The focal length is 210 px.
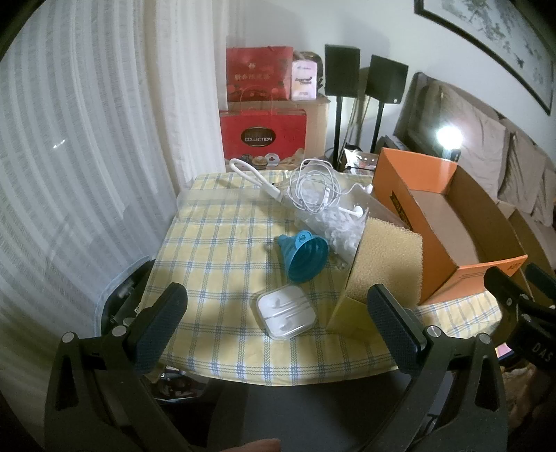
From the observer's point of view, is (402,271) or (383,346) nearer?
(402,271)

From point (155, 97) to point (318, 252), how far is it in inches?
15.72

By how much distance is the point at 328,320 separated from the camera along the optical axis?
0.235 meters

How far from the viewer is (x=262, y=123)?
2.104 ft

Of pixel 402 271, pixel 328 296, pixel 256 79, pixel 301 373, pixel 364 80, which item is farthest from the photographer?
pixel 364 80

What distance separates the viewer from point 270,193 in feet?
1.099

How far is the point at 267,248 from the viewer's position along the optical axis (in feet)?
1.035

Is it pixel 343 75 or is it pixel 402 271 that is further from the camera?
pixel 343 75

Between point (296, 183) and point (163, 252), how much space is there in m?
0.236

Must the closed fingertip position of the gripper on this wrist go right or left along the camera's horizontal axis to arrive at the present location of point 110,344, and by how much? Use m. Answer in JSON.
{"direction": "left", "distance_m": 0.059}

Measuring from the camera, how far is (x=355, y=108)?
99.6 centimetres

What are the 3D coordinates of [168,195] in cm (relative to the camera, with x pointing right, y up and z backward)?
(-25.7, 7.0, -46.3)

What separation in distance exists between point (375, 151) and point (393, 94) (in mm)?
419

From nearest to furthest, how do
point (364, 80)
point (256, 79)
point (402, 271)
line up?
point (402, 271) < point (256, 79) < point (364, 80)

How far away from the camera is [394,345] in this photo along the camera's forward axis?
7.0 centimetres

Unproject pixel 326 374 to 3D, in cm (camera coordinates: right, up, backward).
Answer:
(5.5, -16.3, -18.8)

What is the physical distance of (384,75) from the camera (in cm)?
69.2

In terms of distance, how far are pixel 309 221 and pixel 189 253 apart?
0.186 metres

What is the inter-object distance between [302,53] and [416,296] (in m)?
1.013

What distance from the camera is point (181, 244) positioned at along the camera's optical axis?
322mm

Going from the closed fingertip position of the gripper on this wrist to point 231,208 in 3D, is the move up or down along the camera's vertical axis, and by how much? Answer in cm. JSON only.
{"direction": "up", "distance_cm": 6.4}

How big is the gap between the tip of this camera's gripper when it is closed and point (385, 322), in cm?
7.1

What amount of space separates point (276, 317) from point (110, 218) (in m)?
0.396

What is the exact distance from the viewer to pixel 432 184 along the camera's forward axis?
41.6 centimetres

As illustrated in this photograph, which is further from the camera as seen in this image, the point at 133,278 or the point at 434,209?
the point at 133,278

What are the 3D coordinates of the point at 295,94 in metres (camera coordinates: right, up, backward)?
(0.070, 0.482, -0.691)

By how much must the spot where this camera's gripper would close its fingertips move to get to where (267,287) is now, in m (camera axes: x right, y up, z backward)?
(-0.011, -0.046, -0.139)
